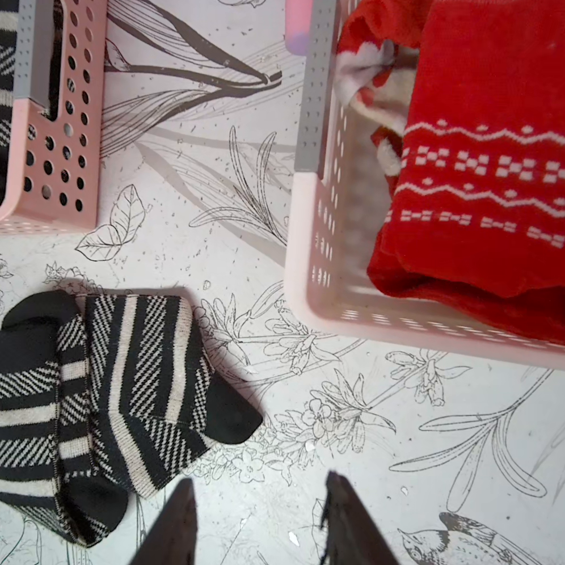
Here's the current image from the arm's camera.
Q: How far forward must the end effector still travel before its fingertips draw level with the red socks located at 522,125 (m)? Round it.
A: About 0.10m
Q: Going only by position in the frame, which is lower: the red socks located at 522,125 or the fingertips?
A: The fingertips
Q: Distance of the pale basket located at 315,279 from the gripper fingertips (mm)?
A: About 105mm
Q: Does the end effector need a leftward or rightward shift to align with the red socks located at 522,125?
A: Right
